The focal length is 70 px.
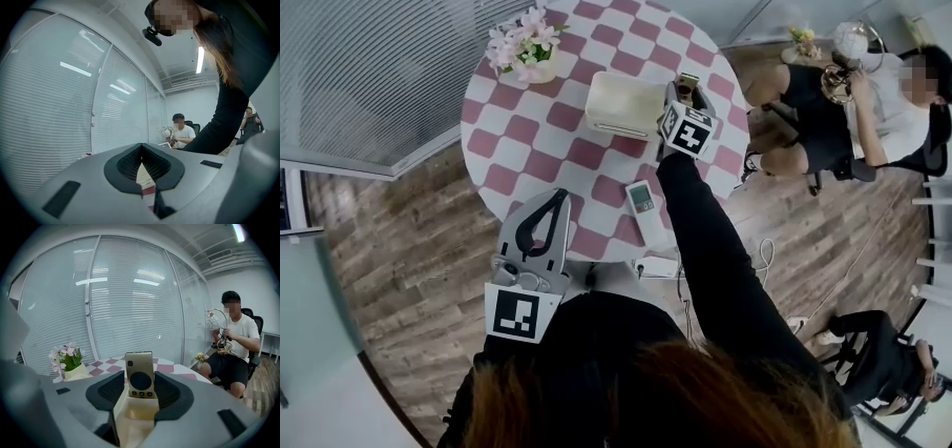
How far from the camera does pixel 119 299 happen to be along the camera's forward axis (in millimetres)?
489

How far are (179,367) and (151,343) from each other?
1.279ft

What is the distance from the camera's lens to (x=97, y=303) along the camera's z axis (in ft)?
1.410

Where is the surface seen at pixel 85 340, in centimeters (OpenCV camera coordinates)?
(-42.1, 1.9, 42.5)

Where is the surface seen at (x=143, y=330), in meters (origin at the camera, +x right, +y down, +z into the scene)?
(0.033, -0.074, 0.603)

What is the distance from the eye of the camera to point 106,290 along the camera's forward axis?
0.437 m

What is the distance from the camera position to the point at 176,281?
2.339ft

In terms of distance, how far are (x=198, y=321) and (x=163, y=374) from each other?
4.785 feet

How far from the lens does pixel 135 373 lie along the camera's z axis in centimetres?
10.1

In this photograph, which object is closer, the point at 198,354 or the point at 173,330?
the point at 173,330

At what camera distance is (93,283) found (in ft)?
1.261

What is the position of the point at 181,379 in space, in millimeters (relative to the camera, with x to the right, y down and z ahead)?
(51, 51, 66)

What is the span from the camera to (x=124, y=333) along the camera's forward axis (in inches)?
21.38

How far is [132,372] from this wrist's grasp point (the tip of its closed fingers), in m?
0.008

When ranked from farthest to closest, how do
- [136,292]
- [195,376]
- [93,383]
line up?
[136,292], [195,376], [93,383]

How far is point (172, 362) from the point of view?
33.6cm

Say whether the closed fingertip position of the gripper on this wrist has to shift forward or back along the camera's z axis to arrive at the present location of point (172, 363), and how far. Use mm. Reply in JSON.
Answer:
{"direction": "forward", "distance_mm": 219}

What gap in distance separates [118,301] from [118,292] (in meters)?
0.082

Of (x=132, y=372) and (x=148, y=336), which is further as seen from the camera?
(x=148, y=336)

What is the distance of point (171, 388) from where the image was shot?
0.061 metres

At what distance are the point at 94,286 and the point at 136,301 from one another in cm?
38.6

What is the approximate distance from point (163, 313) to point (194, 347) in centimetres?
94.2

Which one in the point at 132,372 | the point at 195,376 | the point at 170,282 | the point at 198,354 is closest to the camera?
the point at 132,372

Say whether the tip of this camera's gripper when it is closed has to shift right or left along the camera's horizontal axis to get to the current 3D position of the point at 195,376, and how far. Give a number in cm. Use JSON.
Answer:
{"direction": "right", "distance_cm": 23.1}

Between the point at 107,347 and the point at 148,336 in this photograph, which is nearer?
the point at 107,347

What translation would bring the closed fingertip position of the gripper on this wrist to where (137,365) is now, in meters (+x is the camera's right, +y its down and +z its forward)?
(0.003, -0.009, -0.006)

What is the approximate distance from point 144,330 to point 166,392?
0.557 m
